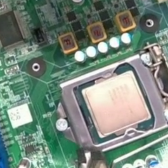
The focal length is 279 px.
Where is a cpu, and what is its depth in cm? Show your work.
Location: (118, 103)
Endpoints: (106, 79), (126, 128)
Size in pixels = √((126 − 106)² + (128 − 79)²) = 53 px
True size ≈ 3.0 cm
Depth = focal length × true size / size in pixels = 279 × 3.0 / 53 = 15.8 cm
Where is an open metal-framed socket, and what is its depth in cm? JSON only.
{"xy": [71, 105], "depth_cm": 16.4}
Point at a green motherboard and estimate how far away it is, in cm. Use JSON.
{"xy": [55, 13], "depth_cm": 17.6}
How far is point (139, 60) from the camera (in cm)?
16.5
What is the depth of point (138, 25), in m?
0.173
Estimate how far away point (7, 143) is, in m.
0.168
